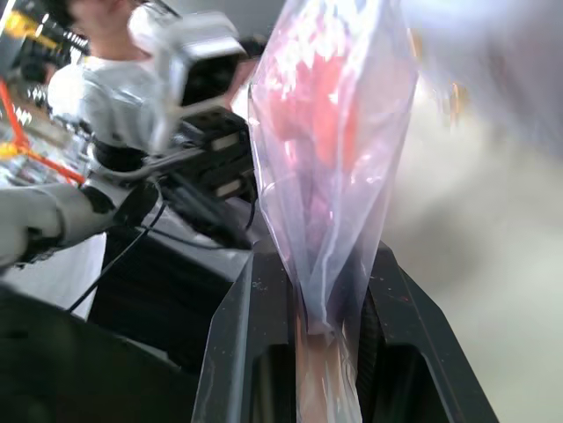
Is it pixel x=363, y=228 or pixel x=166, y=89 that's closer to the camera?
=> pixel x=363, y=228
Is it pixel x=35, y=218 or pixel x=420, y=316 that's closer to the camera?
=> pixel x=420, y=316
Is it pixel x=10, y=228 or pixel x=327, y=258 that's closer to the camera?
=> pixel x=327, y=258
